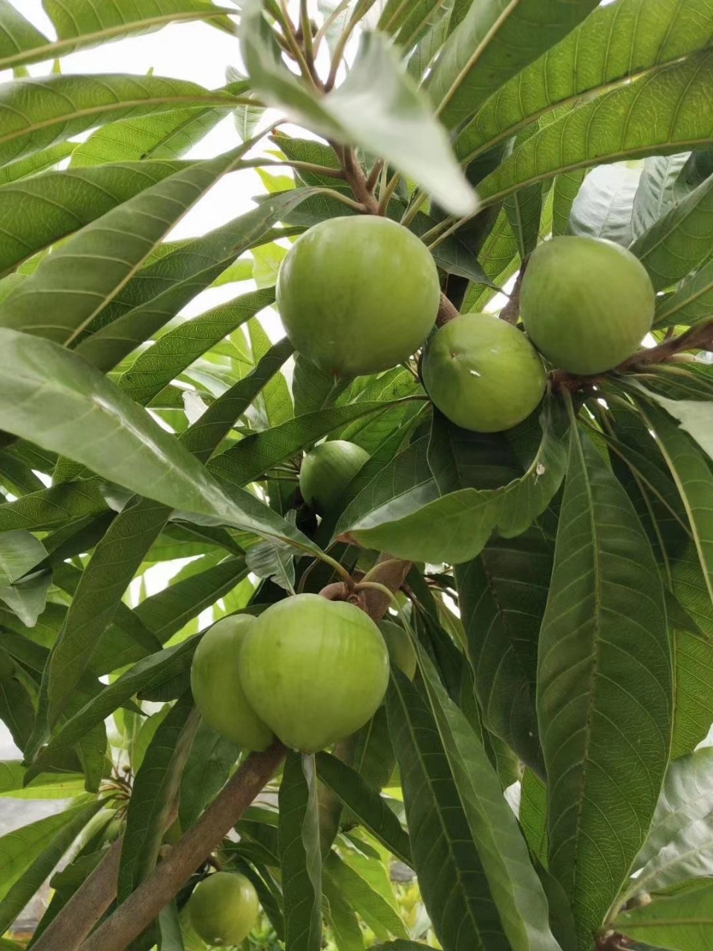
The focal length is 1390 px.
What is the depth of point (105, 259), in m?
0.595
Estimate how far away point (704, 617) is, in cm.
75.2
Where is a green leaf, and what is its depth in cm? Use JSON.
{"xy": [601, 689], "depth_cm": 65.8}
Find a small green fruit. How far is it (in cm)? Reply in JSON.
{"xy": [313, 671], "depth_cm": 61.7}
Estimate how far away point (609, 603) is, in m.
0.668
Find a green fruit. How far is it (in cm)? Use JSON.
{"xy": [359, 295], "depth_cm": 61.2}
